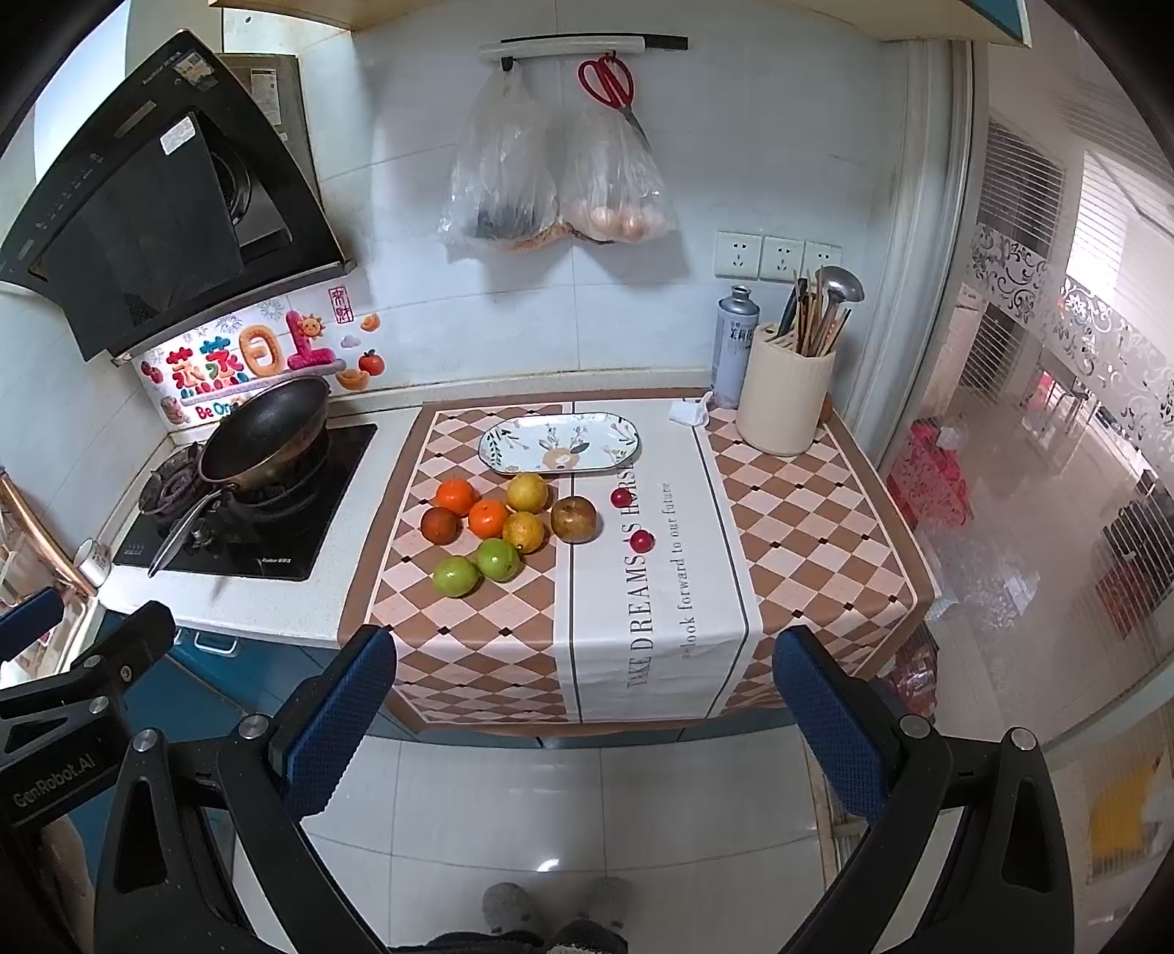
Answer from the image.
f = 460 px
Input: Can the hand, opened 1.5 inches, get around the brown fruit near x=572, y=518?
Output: no
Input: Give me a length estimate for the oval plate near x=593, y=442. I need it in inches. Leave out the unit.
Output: 11.0
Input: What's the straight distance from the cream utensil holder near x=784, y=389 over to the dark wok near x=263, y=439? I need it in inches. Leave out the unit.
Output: 39.3
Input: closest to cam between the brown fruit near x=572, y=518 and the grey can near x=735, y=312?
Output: brown fruit
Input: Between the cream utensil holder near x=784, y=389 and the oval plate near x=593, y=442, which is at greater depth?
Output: oval plate
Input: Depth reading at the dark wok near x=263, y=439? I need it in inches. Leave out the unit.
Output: 30.2
